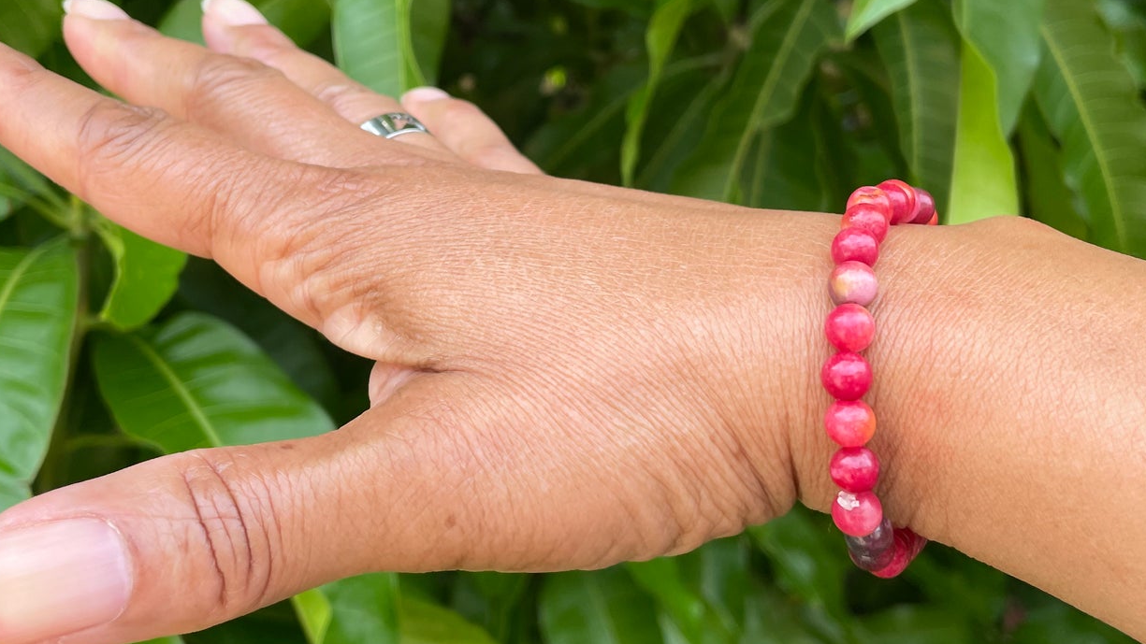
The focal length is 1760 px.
Checking: how far is the point at (1103, 416) from my camera right now? -> It's 27.5 cm away.
Next, the distance between the beaded bracelet seen at (857, 372) and the point at (533, 215). -> My estimate is 6.5 cm.
Determine whether the beaded bracelet is located at a distance greater than 50 cm from the camera. -> no
Estimate the distance from the camera to the point at (533, 215). -> The camera is 31.9 cm from the point at (533, 215).
How far back from the lens is the point at (802, 311)? -> It's 31.1 cm away.
